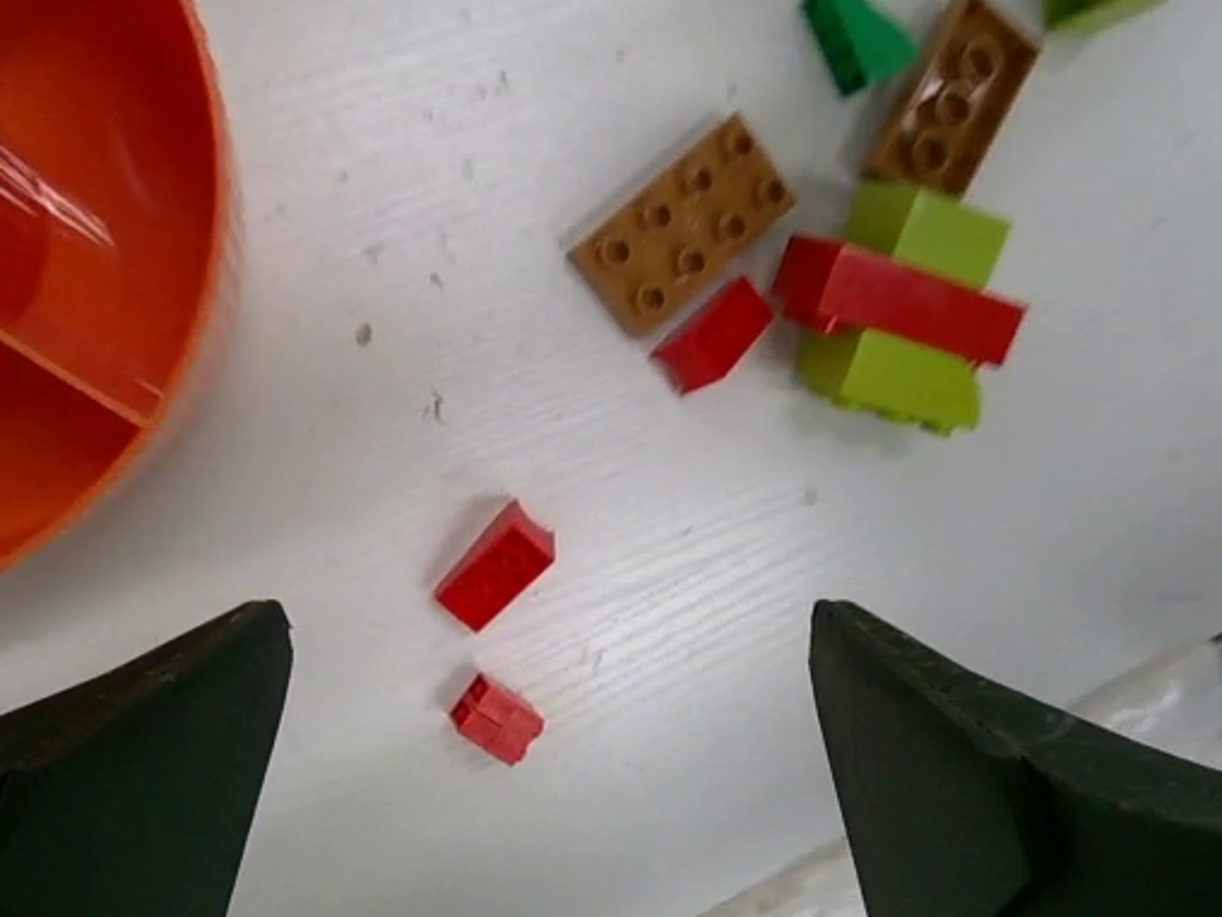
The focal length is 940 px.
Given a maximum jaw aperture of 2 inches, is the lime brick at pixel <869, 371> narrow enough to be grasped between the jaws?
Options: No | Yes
Yes
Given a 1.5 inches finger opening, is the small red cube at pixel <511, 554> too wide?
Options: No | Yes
No
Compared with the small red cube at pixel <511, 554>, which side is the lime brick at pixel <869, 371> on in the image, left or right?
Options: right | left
right
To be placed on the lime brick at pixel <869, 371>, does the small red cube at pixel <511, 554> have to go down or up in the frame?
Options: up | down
up
